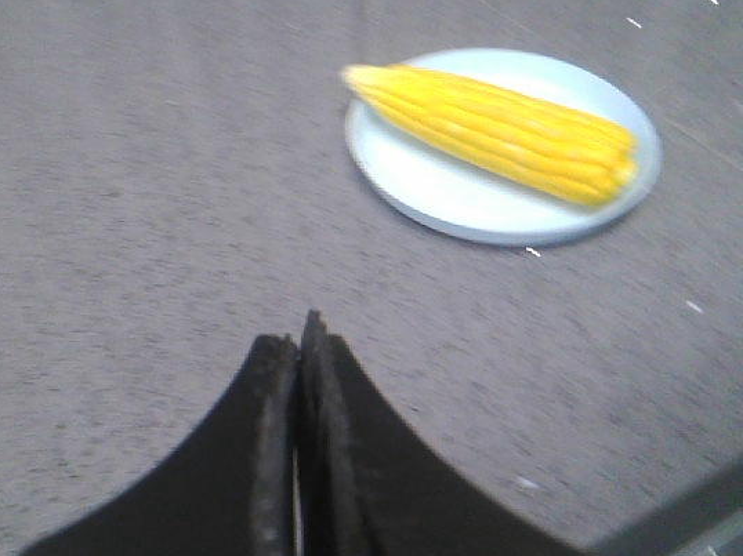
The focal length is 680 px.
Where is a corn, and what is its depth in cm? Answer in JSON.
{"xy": [569, 153], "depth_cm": 37.3}
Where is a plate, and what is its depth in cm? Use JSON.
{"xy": [459, 199], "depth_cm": 40.5}
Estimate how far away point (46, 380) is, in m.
0.338
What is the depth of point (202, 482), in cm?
7.2
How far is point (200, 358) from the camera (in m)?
0.341
